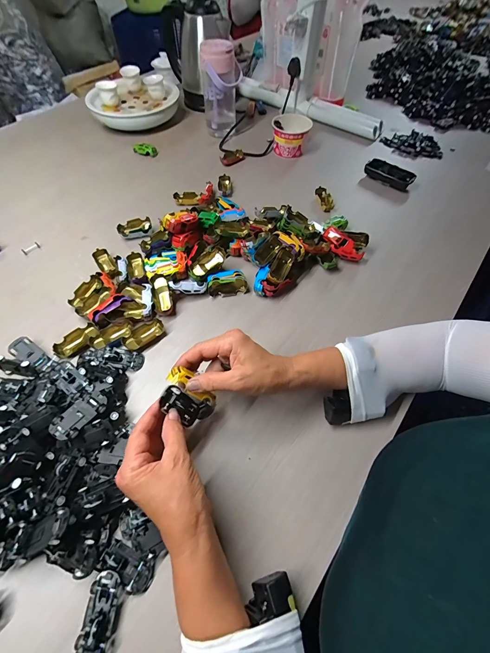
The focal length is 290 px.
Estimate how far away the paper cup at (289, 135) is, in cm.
71.4
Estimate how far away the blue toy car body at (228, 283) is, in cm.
49.8
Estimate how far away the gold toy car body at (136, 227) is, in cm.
57.5
